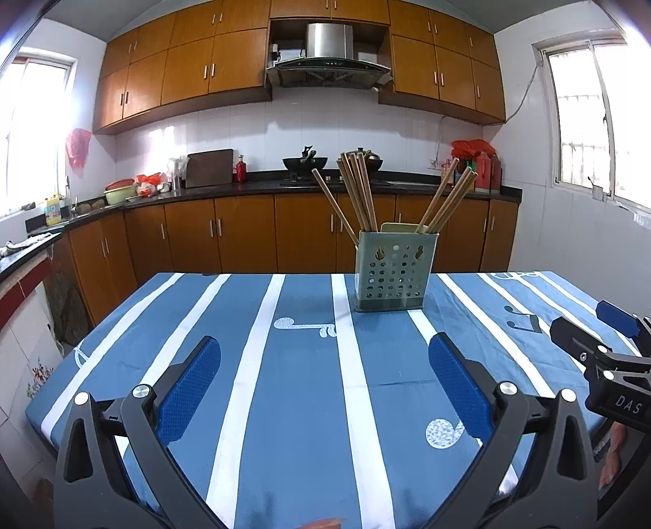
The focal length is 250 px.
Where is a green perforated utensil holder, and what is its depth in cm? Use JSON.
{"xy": [394, 261], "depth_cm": 39.3}
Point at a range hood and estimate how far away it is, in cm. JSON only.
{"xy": [328, 63], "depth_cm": 125.7}
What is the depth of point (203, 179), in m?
1.782
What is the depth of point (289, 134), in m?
1.802
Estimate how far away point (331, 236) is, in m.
1.553
